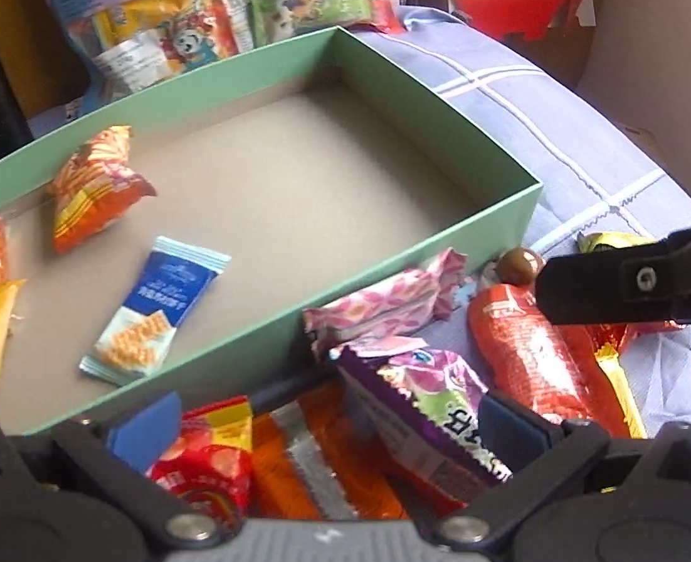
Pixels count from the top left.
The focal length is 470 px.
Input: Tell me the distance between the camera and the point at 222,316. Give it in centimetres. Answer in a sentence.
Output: Measured from the camera, the point at 222,316 is 26.3 cm away.
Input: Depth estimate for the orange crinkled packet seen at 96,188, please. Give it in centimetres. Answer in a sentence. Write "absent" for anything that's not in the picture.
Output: The camera is separated from the orange crinkled packet seen at 96,188 by 27.0 cm.
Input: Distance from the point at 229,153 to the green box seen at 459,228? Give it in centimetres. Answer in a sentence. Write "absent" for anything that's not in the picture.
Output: The direct distance between the green box seen at 459,228 and the point at 229,153 works out to 20.5 cm.
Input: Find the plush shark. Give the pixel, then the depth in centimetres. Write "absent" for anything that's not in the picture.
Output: absent
